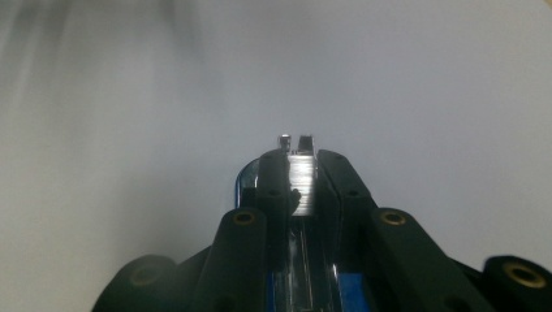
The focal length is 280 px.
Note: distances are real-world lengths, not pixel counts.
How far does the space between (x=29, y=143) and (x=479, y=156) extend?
0.853 feet

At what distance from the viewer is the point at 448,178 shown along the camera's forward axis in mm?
154

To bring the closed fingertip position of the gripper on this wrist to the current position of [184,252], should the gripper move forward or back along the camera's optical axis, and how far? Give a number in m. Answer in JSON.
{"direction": "forward", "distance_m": 0.022}

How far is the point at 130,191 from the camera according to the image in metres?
0.15

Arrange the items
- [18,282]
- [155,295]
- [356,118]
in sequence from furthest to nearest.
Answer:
[356,118] → [18,282] → [155,295]

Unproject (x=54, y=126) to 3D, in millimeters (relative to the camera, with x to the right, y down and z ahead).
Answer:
(-133, -17, 169)

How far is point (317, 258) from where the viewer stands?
87 mm

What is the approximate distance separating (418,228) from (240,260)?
0.04 m

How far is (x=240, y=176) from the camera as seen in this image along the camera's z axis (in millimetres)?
138

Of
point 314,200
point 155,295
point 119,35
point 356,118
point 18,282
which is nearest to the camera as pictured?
point 155,295

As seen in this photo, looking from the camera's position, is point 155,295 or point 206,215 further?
point 206,215

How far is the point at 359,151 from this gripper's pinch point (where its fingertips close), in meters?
0.07

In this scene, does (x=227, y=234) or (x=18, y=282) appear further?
(x=18, y=282)

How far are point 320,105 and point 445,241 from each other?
0.10 m

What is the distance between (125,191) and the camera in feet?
0.49

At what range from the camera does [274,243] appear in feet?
0.24

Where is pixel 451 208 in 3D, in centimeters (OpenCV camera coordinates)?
(9.1, 2.8, 14.5)

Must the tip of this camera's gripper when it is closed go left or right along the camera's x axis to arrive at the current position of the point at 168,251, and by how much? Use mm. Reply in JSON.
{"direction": "left", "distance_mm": 60}

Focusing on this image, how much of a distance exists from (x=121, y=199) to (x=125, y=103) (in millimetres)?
66

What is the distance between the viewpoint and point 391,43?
0.21 m

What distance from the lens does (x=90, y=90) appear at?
183 mm

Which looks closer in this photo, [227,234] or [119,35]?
[227,234]

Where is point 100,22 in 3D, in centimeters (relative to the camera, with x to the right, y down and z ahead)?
(-13.5, -10.3, 21.6)

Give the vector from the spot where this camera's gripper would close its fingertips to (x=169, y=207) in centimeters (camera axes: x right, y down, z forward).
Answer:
(-6.3, 2.0, 3.3)

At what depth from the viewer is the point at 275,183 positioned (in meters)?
0.08

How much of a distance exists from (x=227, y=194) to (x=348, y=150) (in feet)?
0.24

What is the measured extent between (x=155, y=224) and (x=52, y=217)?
53 mm
